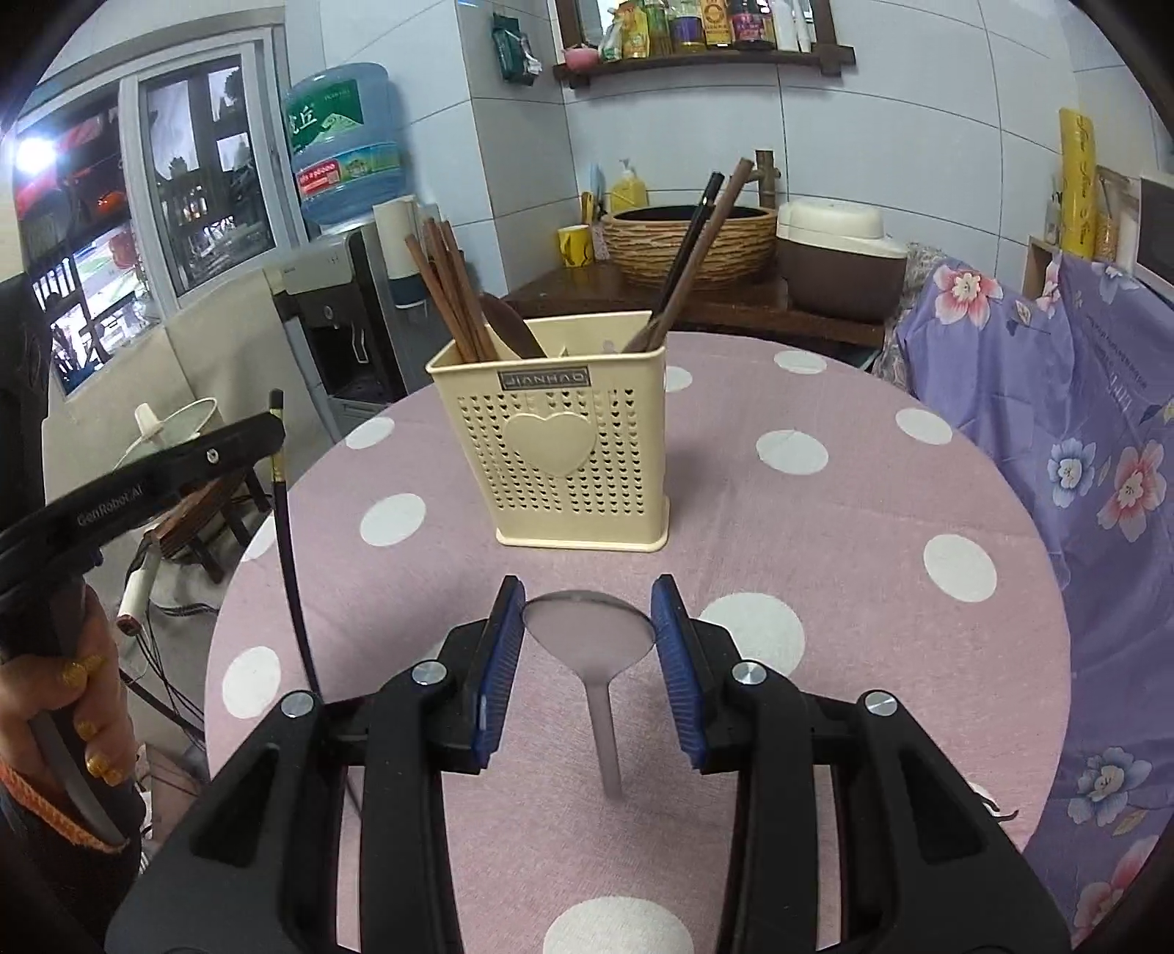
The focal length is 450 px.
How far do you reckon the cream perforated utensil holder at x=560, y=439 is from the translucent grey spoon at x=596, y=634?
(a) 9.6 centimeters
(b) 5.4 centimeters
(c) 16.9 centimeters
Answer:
(c)
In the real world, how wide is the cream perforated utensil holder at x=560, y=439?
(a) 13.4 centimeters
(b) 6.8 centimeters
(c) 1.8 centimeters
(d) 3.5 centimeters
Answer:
(a)
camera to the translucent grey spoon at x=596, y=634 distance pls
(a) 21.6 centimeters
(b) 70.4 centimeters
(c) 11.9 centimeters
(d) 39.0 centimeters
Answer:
(c)
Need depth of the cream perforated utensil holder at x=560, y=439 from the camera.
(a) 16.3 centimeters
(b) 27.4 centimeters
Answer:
(b)
